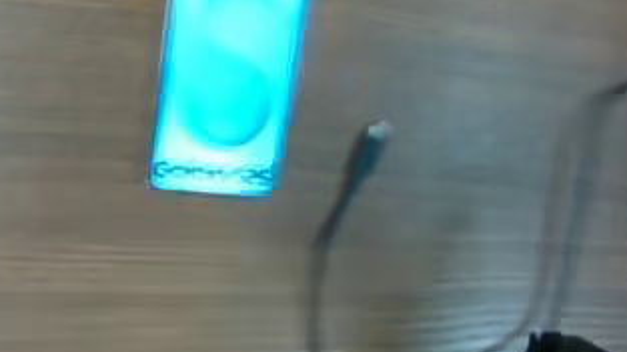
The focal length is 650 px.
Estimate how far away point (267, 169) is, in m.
0.360
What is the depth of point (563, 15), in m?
0.400
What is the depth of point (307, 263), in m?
0.386
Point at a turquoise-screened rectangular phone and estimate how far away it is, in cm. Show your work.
Pixel: (237, 5)
Edge pixels: (164, 43), (297, 65)
Size in pixels = √((297 - 164)² + (65 - 43)²) = 135 px
True size ≈ 7.3 cm
Distance = focal length · true size / size in pixels = 650 · 7.3 / 135 = 35.1 cm
